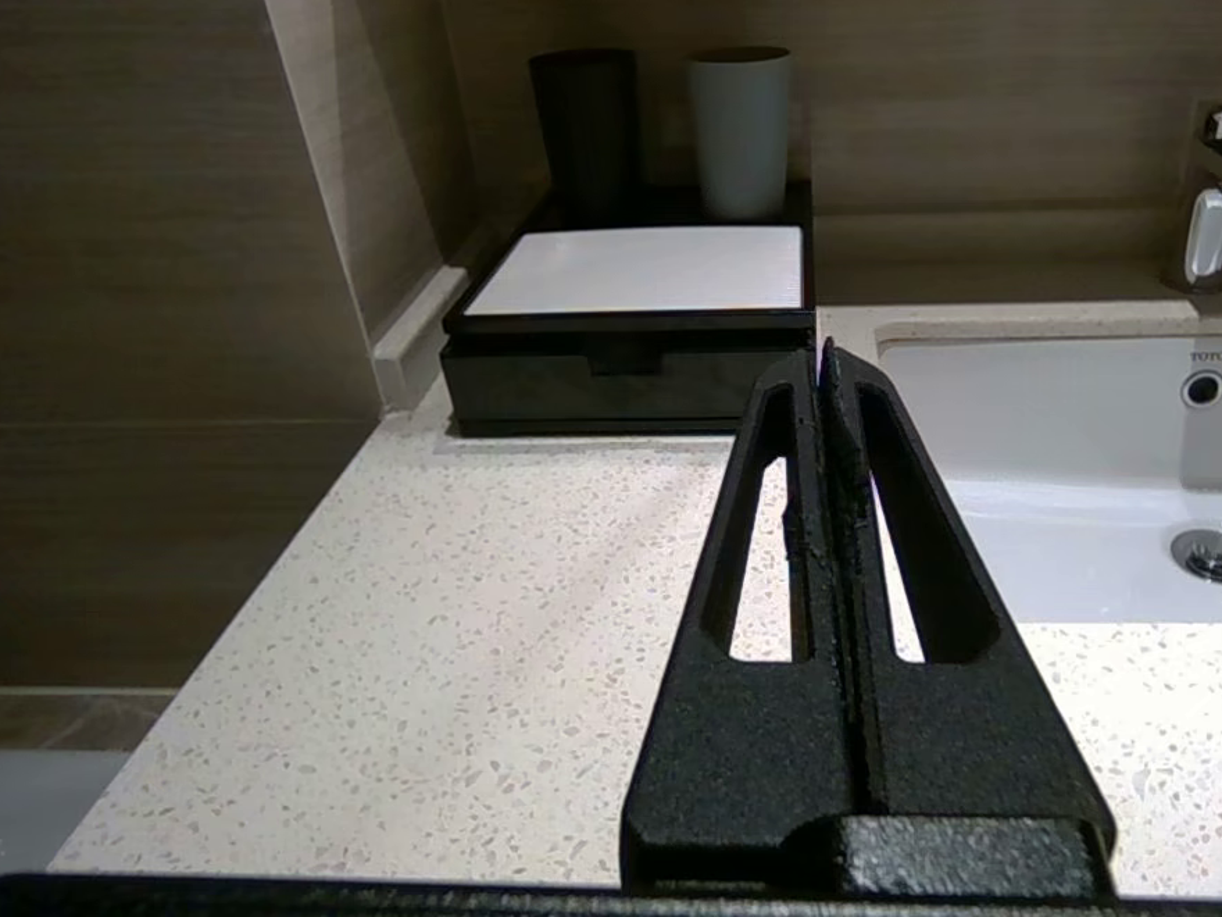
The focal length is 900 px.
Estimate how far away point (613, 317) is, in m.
0.507
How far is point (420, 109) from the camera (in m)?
0.622
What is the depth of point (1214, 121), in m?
0.605
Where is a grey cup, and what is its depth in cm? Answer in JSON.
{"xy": [739, 78], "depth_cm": 58.8}
